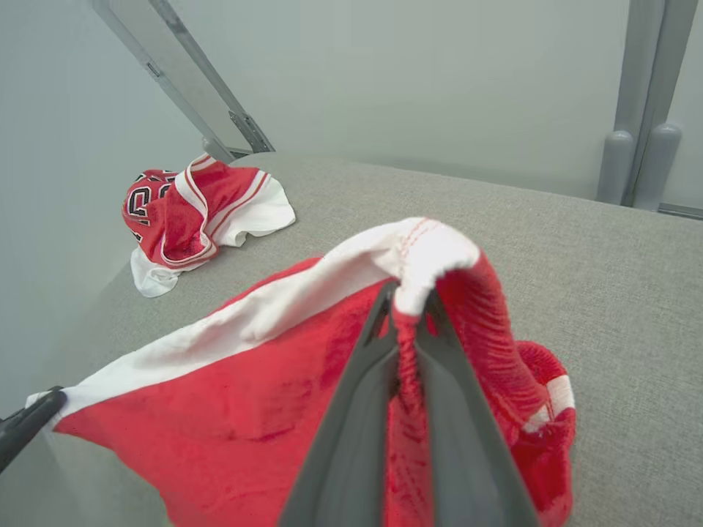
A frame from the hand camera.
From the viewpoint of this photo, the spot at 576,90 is 0.469 meters away.
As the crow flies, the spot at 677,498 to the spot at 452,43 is 0.588 meters.
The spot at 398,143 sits 0.779 meters from the camera.
